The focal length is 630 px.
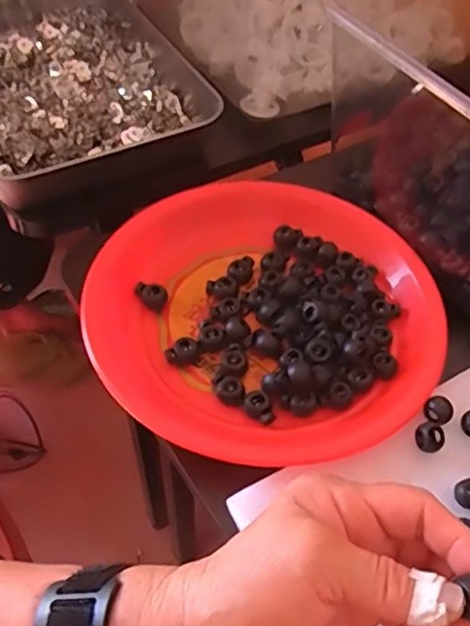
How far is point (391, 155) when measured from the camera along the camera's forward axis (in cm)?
49.4

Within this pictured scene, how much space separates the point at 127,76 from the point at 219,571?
1.487 feet

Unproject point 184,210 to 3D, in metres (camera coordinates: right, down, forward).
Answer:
(-0.036, -0.074, 0.466)

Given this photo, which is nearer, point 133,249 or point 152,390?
point 152,390

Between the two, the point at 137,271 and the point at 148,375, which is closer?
the point at 148,375

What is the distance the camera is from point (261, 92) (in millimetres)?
544

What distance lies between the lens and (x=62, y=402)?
1159 millimetres

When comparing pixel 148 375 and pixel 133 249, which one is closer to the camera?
pixel 148 375

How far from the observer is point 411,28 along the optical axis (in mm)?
614

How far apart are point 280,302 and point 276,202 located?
0.312ft

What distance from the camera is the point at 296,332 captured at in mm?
402

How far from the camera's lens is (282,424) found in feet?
1.24

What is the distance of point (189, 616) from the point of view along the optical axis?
242mm

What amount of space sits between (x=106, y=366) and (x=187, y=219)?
14.0cm

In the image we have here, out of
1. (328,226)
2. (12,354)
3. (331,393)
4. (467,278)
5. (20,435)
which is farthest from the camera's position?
(12,354)

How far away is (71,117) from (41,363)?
32.50 inches

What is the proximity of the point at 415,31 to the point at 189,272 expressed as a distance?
1.158ft

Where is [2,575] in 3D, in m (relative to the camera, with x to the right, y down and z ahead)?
(-0.110, 0.125, 0.295)

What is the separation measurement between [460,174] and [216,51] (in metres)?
0.25

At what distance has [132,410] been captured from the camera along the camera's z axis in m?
0.36

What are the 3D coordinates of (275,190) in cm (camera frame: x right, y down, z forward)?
(3.1, -9.1, 47.9)

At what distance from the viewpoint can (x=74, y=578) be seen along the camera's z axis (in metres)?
0.28

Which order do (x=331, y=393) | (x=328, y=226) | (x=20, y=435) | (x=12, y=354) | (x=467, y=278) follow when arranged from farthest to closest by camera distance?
(x=12, y=354), (x=20, y=435), (x=328, y=226), (x=467, y=278), (x=331, y=393)
